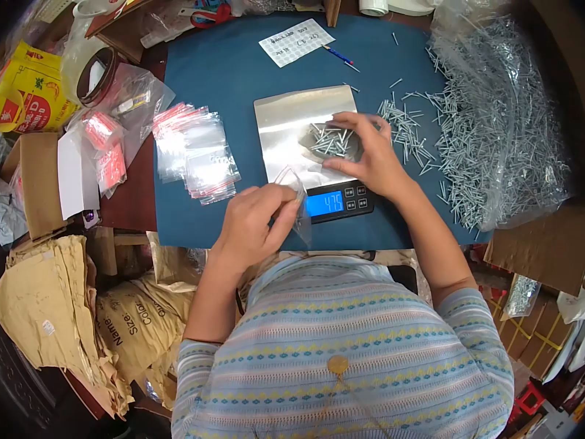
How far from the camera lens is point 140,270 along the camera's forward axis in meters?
0.88

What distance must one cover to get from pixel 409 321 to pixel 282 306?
5.23 inches

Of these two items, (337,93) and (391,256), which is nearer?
(337,93)

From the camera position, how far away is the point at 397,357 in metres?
0.16

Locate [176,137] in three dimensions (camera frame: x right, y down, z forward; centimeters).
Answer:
(-21.0, -14.6, 34.8)

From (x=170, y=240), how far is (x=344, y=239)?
1.682ft

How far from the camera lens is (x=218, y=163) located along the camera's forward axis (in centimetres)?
36.3

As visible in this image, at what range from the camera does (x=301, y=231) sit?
28.9 cm

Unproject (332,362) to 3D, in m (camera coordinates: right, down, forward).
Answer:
(0.035, 0.131, 0.174)

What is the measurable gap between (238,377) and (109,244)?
0.64m

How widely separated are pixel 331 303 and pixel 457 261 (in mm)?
218

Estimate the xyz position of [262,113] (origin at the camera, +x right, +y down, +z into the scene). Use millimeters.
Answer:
(-48, -166, 323)

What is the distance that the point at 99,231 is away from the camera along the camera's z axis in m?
0.51

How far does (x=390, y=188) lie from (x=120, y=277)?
1039 mm

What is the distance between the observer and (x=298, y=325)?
0.20 meters

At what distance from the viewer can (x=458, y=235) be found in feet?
1.23

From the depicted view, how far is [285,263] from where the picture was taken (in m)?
0.39

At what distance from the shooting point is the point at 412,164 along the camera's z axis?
0.35 m

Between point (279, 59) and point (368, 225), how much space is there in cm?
34.3
